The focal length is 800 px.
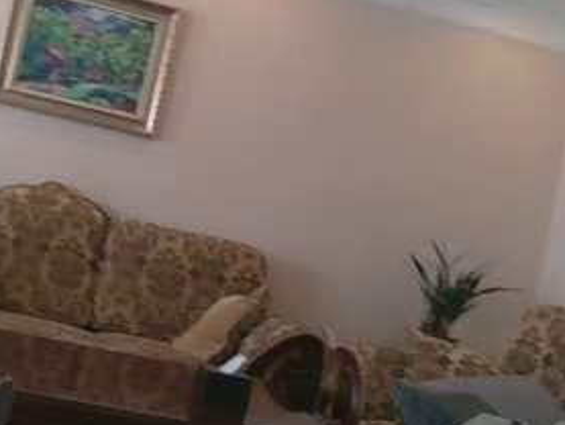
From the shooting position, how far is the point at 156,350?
10.428ft

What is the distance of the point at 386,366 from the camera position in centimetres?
280.9

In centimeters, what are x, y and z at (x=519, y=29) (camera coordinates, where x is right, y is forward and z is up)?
(123.6, 444.2, 96.9)

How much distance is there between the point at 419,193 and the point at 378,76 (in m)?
0.636

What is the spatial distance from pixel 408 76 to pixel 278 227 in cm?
104.7

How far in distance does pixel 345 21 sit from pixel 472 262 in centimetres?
141.6

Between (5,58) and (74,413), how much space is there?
2.411 meters

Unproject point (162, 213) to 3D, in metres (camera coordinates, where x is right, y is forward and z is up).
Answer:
(-0.590, 3.858, -0.006)

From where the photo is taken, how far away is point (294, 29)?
406.1 centimetres

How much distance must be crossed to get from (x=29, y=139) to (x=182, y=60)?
2.756 ft

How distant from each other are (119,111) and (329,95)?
1.072m

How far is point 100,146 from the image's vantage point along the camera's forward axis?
3767mm

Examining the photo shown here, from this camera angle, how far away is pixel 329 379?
3.053 metres

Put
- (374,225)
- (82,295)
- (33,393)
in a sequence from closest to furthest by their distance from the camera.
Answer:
1. (33,393)
2. (82,295)
3. (374,225)

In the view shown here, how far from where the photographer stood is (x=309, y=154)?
4087mm

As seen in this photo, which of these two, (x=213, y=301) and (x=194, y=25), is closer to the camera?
(x=213, y=301)

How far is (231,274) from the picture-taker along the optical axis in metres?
3.622

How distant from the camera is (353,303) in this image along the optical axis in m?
4.158

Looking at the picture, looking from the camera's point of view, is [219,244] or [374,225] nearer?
[219,244]

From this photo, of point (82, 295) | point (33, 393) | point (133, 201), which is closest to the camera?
point (33, 393)

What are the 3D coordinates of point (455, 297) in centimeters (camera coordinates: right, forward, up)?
(81.2, 396.7, -40.6)

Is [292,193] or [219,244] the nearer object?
[219,244]

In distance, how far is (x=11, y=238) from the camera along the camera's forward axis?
334.5 centimetres
